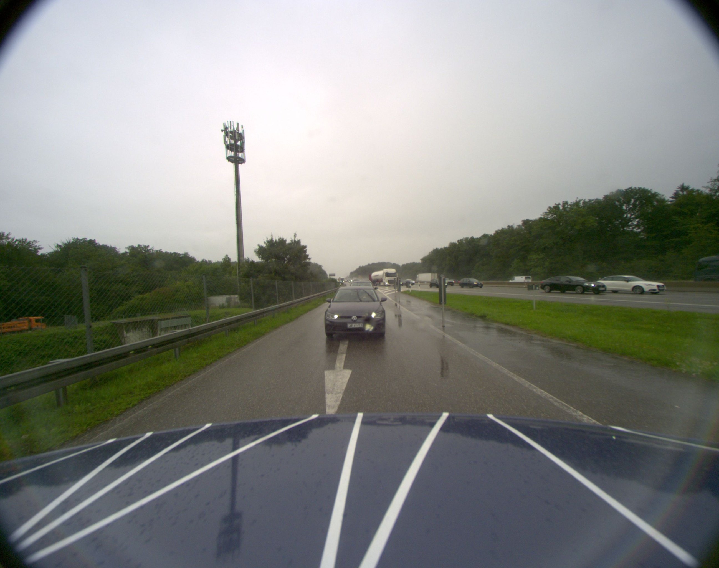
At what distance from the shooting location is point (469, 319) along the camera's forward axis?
11112mm

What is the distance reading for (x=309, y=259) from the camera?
94.8ft

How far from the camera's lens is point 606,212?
77.1 m

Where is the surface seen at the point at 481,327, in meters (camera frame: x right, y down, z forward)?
(4.26, 1.43, 8.88)

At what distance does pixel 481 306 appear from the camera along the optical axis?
1482 centimetres

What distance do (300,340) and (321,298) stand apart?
693 inches

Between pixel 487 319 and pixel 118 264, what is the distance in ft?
303

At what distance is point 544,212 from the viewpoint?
79.9 meters

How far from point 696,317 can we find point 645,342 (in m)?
3.49

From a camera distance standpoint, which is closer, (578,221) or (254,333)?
(254,333)

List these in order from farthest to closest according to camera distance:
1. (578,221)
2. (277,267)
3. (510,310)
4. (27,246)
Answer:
1. (578,221)
2. (27,246)
3. (277,267)
4. (510,310)

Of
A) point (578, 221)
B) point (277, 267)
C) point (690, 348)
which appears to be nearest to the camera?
point (690, 348)

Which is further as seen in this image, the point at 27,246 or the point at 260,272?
the point at 27,246

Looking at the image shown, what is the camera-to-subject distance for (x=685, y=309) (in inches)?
378

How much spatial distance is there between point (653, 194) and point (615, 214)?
8.85 m

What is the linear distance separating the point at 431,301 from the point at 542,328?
33.3ft

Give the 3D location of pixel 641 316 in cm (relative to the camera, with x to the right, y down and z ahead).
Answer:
(938, 99, 844)

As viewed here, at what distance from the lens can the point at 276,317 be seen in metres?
11.6

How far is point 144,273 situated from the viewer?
7633 centimetres

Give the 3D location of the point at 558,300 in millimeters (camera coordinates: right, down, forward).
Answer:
(10764, 765, 13745)

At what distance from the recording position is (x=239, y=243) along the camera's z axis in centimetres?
6354

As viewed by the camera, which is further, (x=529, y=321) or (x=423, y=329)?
(x=529, y=321)

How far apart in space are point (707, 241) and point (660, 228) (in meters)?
30.3
